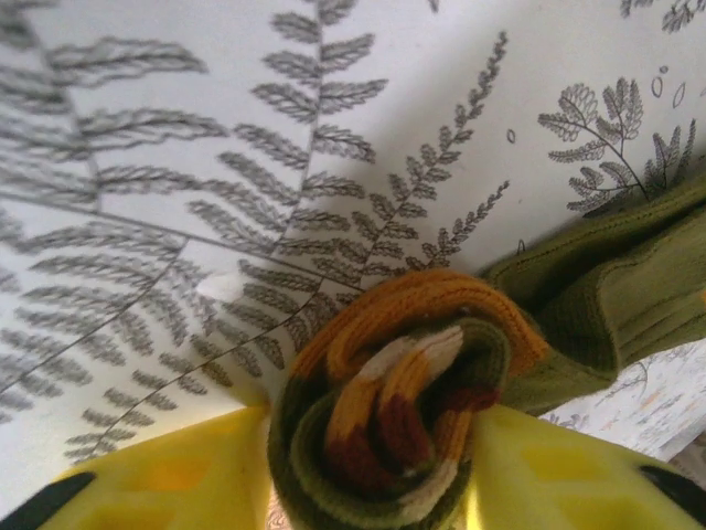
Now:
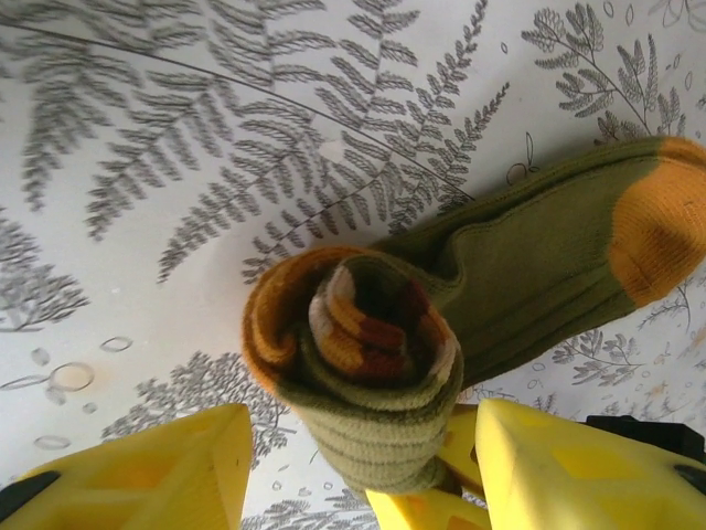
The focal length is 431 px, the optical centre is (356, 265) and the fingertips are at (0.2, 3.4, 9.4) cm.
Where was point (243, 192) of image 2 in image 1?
[53, 359]
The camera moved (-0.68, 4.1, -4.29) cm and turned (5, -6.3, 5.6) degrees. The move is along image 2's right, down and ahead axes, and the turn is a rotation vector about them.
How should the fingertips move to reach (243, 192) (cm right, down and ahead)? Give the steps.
In image 1: (53, 359)
Lens distortion: small
Corrected for the turn = (53, 359) rotated by (-5, 6.3, -5.6) degrees = (124, 418)
Parallax in y = 418 - 192 = 226 px
Pixels from centre = 418 - 265 = 153 px
Depth = (focal length * move down - pixels from centre * move ahead) / parallax = (431 * 4.1 - 153 * (-4.29)) / 226 = (1767.1 - (-656.37)) / 226 = 2423.47 / 226 = 10.7 cm
Right of the camera = (x - centre x) * depth / focal length = (243 - 356) * 10.7 / 431 = -2.8 cm
Down from the camera = (y - centre y) * depth / focal length = (192 - 265) * 10.7 / 431 = -1.8 cm
From the fingertips = (right, down, depth) - fingertips = (-2.8, -1.8, 10.7) - (0.2, 3.4, 9.4) = (-3.0, -5.2, 1.3) cm
Is that point where the fingertips would close? no
